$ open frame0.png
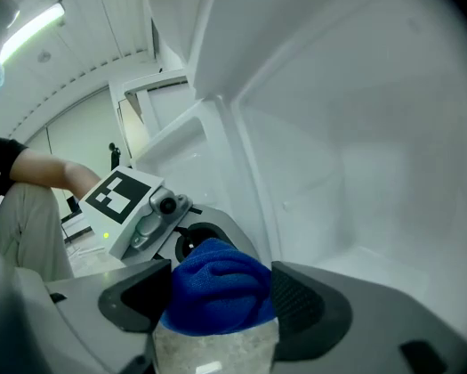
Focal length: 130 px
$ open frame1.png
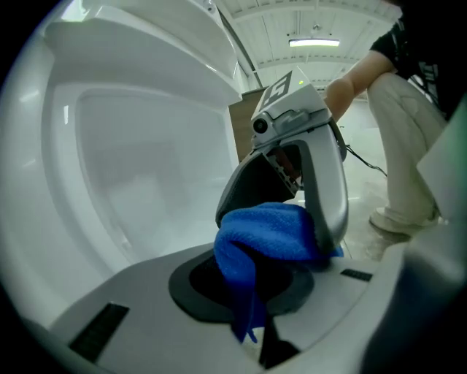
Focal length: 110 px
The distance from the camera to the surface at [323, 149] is 0.062 metres.
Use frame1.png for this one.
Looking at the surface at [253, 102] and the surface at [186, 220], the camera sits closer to the surface at [186, 220].
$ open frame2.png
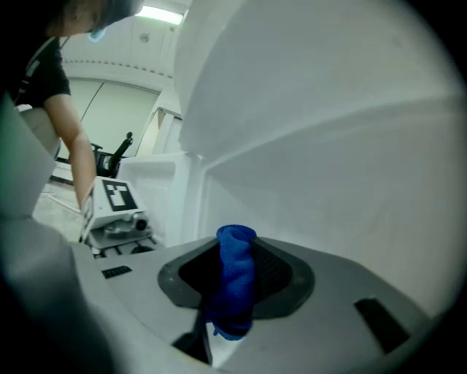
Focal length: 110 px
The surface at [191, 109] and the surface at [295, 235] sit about 0.242 metres from each other.
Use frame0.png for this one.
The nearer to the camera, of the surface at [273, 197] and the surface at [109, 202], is the surface at [109, 202].
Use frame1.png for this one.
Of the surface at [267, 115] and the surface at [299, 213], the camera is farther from the surface at [267, 115].
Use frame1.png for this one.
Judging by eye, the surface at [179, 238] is 0.281 metres from the camera.
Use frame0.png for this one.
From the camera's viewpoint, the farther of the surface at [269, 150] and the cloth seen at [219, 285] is the surface at [269, 150].
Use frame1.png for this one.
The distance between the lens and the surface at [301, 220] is 0.062 metres.
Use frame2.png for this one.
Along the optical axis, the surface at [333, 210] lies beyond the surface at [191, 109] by 0.058 metres.
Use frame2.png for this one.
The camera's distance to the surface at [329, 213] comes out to 0.139 metres.
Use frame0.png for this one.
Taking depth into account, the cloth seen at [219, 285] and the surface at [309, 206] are 0.187 metres apart.
